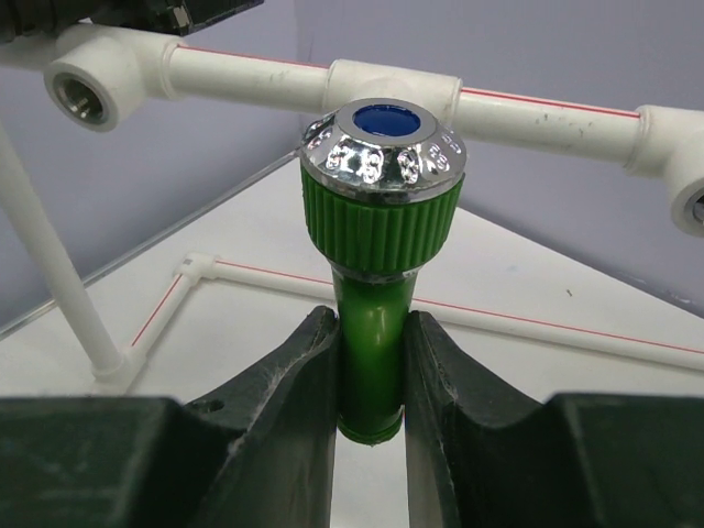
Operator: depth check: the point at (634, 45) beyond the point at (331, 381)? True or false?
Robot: true
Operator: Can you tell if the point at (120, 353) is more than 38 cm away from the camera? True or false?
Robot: true
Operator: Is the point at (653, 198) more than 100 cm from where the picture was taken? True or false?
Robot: false
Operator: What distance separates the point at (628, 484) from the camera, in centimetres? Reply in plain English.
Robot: It's about 3.0 cm away.
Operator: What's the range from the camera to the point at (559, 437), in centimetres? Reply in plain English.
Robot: 3.7 cm.
